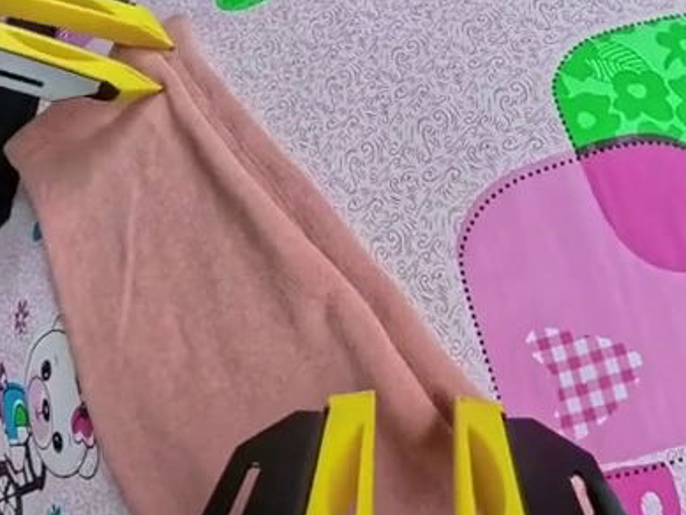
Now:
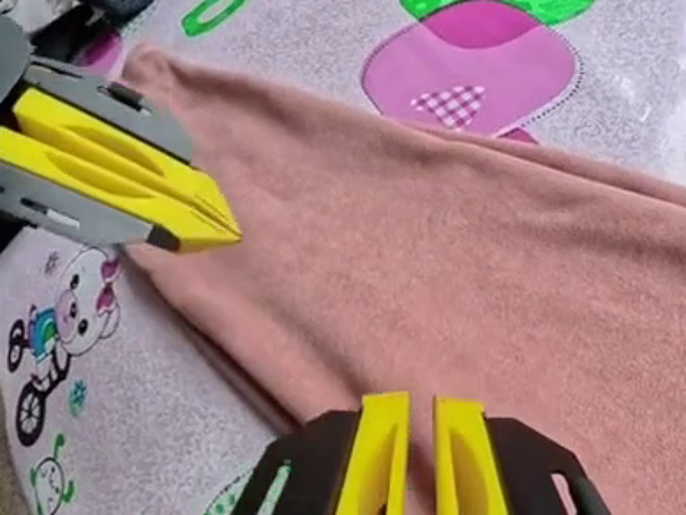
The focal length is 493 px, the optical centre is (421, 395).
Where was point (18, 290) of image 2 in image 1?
out of view
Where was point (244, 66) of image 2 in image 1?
[282, 114]
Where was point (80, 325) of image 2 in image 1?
[53, 436]
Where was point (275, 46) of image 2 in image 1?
[336, 93]
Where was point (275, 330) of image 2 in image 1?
out of view
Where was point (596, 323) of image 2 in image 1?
out of view
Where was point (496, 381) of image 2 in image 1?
out of view
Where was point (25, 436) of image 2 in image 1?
out of view
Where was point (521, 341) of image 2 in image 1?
out of view
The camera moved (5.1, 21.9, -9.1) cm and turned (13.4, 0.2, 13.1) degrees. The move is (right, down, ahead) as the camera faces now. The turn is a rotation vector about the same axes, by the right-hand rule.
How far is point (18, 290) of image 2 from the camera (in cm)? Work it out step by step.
Match in image 1: out of view, so can't triangulate
Depth by eye ≈ 41.9 cm
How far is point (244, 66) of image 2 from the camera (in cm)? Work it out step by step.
Match in image 1: (282, 114)
Lens distortion: too large to triangulate
Depth by eye ≈ 37.5 cm
